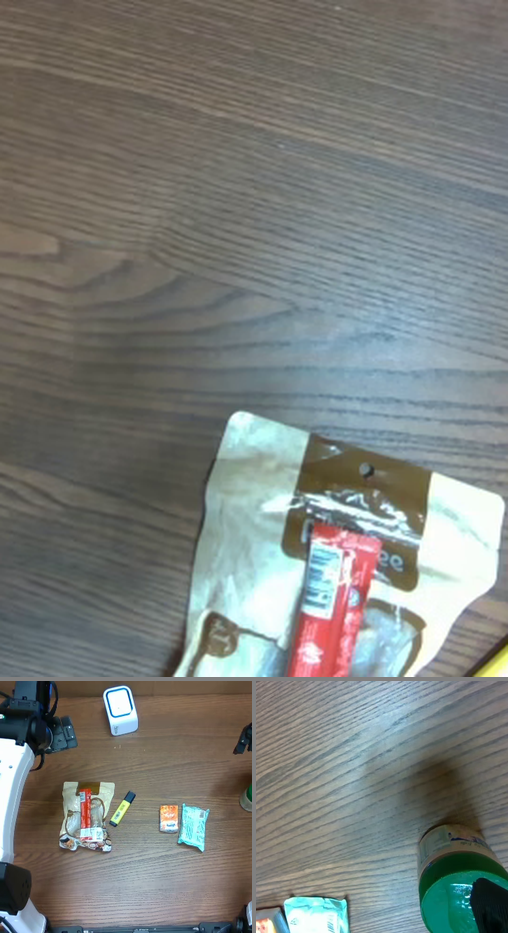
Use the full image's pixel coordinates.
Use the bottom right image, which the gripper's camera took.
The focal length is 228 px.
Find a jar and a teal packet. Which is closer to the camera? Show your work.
Jar: pixel (460, 877), depth ≈ 13.6 cm
Teal packet: pixel (317, 915), depth ≈ 26.5 cm
Comparison: 13.6 < 26.5
Closer to the camera: jar
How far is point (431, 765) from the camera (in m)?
0.21
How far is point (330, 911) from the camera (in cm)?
26.2
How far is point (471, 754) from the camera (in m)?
0.20
